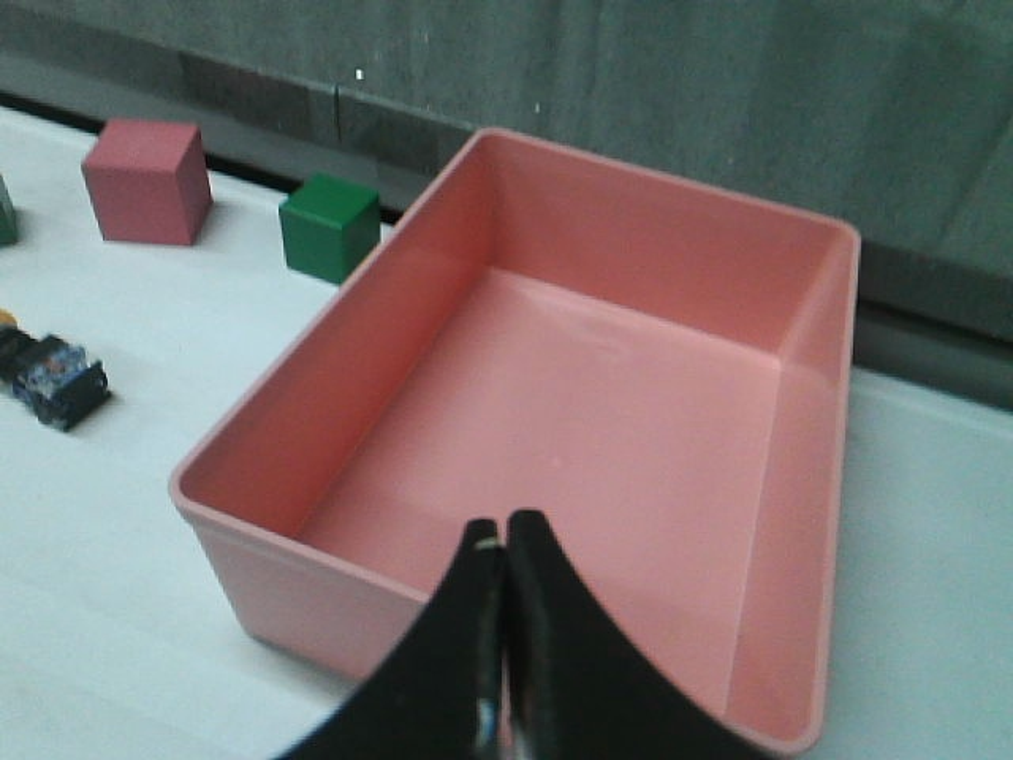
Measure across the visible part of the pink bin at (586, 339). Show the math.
True size ~ 24.3 cm
Edges: (266, 374), (839, 477)
Size in the image = sqrt((839 - 266)**2 + (477 - 374)**2) = 582 px
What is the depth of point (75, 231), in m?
0.55
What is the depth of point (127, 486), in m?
0.40
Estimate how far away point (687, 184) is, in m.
0.47
